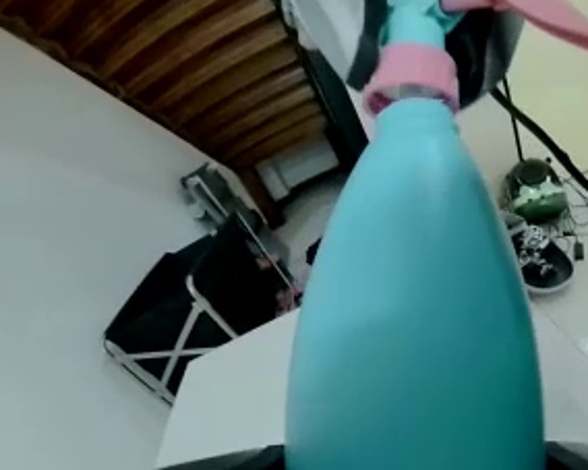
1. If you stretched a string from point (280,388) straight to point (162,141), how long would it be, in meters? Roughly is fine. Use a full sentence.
The Euclidean distance from point (280,388) to point (162,141) measures 2.4 m.
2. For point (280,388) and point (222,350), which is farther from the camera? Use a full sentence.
Comparing point (222,350) and point (280,388), the more distant object is point (222,350).
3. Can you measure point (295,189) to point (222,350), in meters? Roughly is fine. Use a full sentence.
The distance of point (295,189) from point (222,350) is about 3.9 m.
